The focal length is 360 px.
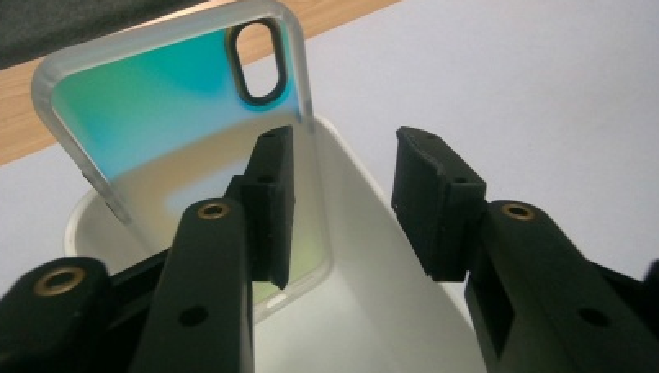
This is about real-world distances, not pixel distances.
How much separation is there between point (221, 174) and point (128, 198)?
0.105 feet

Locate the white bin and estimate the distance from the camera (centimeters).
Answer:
(360, 262), 17.4 centimeters

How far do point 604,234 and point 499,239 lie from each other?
0.226m

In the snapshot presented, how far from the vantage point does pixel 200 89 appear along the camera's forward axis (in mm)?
105

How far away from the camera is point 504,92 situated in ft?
0.936

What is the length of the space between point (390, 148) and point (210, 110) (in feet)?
0.519

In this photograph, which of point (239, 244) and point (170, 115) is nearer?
point (239, 244)

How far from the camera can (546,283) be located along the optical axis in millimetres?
60

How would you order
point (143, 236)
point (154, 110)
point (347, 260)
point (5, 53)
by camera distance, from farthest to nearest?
1. point (5, 53)
2. point (347, 260)
3. point (143, 236)
4. point (154, 110)

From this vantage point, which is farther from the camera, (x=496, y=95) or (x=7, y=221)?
(x=496, y=95)

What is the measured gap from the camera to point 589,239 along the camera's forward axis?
0.238m

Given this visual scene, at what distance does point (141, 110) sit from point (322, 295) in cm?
13.8

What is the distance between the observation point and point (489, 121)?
27.0 cm

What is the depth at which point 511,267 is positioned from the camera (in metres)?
0.067

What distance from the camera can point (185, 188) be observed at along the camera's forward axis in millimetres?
130

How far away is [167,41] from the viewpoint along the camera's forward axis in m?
0.090

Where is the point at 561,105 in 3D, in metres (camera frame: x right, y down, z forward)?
(0.186, -0.065, 0.287)

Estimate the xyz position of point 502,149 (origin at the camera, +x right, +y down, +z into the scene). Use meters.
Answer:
(0.126, -0.027, 0.261)
